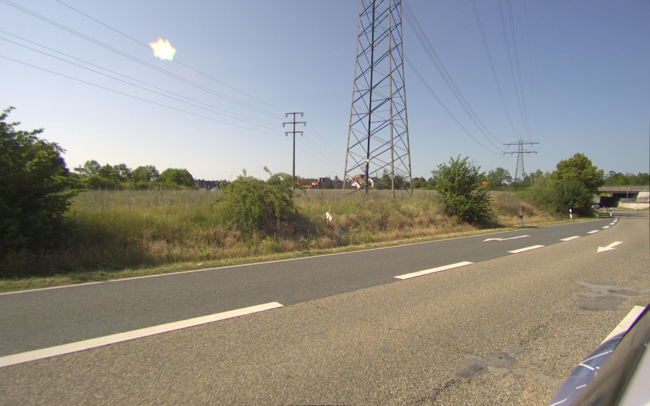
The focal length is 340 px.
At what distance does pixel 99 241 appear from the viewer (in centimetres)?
936

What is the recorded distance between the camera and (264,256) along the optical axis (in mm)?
10090

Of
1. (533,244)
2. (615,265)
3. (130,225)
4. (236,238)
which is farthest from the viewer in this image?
(533,244)

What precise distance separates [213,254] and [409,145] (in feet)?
116

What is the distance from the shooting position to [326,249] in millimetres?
11244

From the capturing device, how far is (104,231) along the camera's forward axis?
9618 mm

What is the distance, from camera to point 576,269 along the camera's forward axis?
7.79 m

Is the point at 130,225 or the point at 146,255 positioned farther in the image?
the point at 130,225

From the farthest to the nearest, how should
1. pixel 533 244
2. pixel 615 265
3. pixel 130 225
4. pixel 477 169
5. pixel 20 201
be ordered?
pixel 477 169
pixel 533 244
pixel 130 225
pixel 615 265
pixel 20 201

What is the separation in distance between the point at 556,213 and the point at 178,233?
3808cm

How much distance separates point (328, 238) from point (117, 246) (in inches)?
284

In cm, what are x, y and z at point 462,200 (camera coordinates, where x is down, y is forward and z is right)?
(6, 2214, 937)

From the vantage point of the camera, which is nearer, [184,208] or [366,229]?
[184,208]

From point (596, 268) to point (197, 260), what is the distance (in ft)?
34.1

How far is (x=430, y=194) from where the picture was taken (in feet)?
78.6

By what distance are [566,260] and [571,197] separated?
3735 cm

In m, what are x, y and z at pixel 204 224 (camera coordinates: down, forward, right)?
(0.84, 11.71, -4.03)

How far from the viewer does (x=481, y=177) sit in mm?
23190

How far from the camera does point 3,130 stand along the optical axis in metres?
8.84

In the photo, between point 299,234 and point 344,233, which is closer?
point 299,234

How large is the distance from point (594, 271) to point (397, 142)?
31.4 meters

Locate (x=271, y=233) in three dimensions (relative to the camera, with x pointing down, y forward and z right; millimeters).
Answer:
(1249, 12819, -1863)

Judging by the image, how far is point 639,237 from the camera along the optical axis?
15.7 meters
